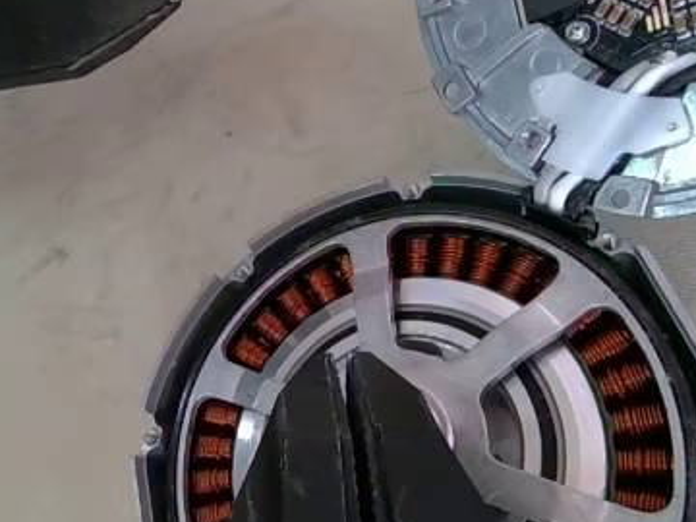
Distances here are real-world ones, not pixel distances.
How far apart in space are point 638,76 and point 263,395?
0.074 meters

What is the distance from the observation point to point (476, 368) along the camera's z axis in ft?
0.333

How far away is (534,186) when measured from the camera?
0.122 meters

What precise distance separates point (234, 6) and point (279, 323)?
126mm

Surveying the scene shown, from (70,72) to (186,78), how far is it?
0.194ft

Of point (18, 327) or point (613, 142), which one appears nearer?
point (613, 142)

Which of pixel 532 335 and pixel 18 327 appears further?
pixel 18 327

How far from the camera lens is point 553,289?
101 millimetres

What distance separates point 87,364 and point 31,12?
3.36 inches

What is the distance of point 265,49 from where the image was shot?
0.207 m

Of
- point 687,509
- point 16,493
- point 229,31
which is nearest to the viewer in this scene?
point 687,509

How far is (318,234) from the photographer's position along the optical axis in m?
0.128

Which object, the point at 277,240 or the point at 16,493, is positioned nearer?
the point at 277,240

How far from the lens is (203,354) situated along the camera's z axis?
12.7 centimetres

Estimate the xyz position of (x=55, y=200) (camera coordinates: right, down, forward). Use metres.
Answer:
(-0.086, -0.018, 0.216)

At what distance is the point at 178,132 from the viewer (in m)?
0.208

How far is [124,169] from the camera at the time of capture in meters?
0.210

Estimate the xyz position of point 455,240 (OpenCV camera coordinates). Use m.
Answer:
(0.015, -0.003, 0.110)

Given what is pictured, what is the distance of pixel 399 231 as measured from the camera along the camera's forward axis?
12.2 centimetres

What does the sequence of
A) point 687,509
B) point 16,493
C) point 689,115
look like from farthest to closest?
point 16,493 > point 689,115 > point 687,509

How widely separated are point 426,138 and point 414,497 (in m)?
0.117

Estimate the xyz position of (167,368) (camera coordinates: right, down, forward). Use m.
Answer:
(-0.031, 0.018, 0.127)
